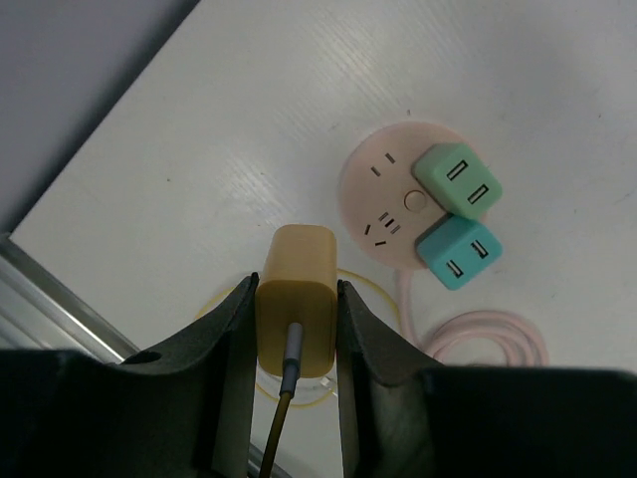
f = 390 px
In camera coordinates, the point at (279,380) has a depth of 32 cm.
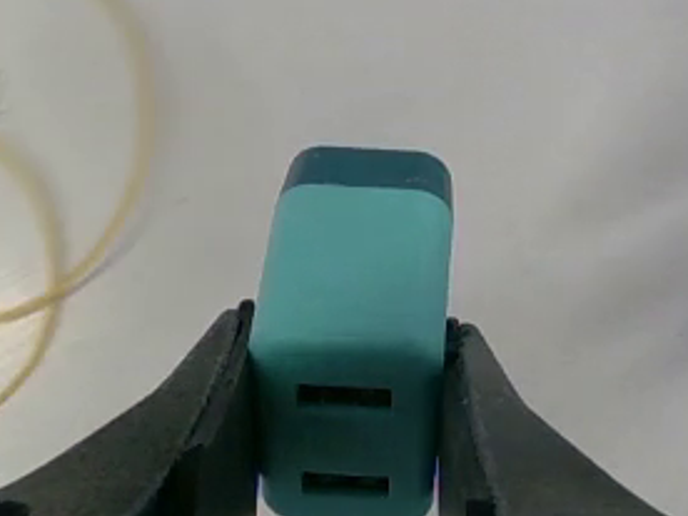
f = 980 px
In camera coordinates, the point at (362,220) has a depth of 14 cm.
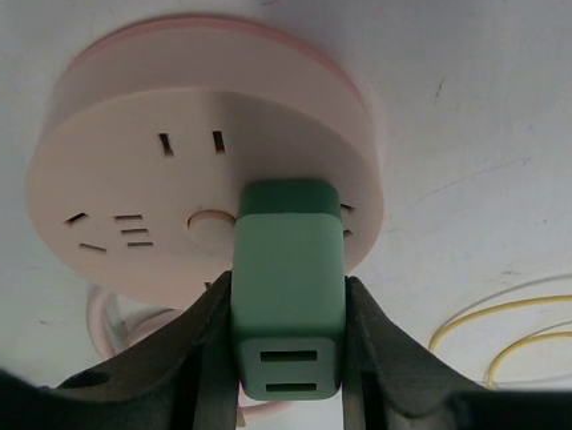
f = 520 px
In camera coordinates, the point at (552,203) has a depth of 19 cm.
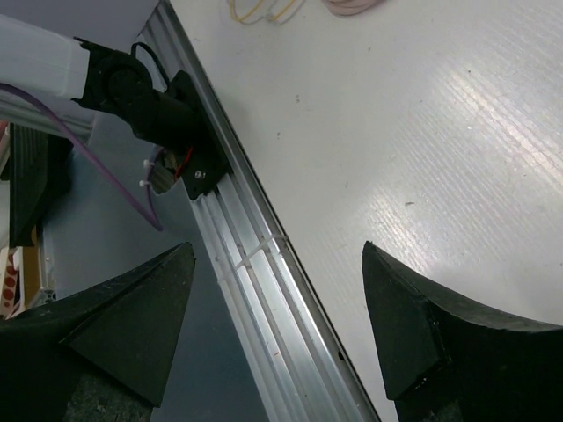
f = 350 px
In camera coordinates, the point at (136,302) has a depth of 9 cm.
